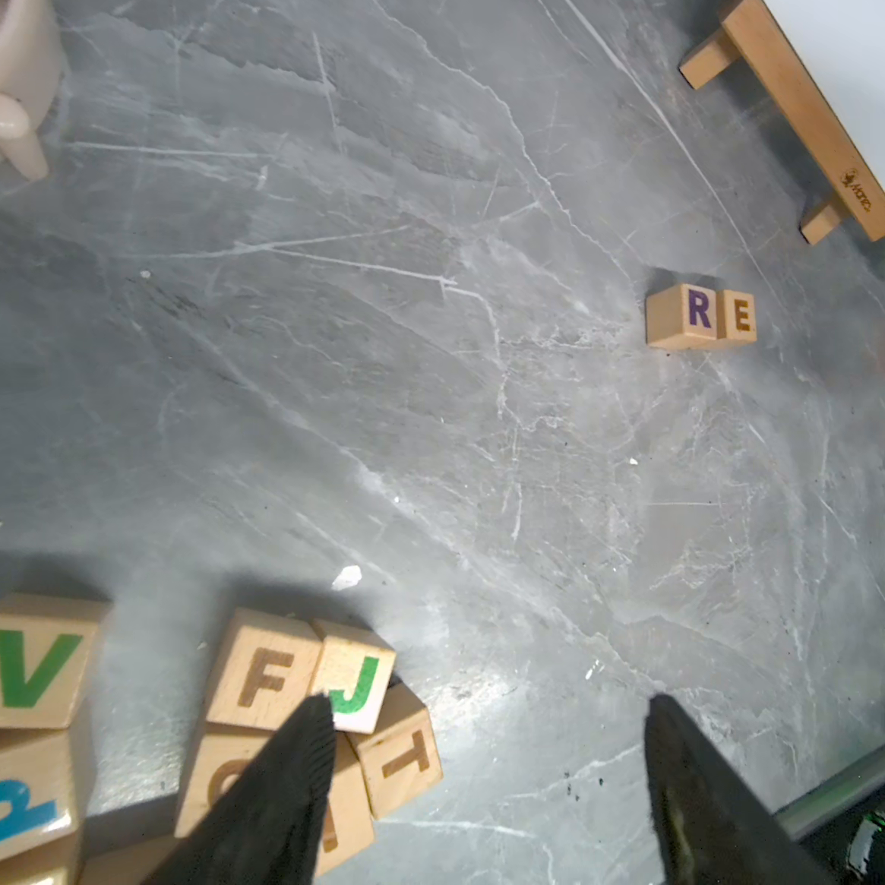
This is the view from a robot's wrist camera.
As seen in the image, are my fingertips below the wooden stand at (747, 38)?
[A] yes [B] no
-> [A] yes
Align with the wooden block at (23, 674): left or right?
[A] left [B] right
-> [A] left
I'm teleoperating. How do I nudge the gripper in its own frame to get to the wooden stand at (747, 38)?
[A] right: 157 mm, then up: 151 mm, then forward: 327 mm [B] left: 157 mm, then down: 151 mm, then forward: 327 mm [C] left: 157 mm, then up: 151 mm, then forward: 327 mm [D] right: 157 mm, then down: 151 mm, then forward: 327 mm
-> [A] right: 157 mm, then up: 151 mm, then forward: 327 mm
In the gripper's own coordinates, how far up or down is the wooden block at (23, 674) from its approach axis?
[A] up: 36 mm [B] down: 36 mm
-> [B] down: 36 mm
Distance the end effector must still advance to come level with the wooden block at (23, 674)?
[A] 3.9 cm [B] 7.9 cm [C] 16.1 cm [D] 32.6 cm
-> [A] 3.9 cm
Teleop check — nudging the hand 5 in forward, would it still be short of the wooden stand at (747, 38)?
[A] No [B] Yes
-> [B] Yes
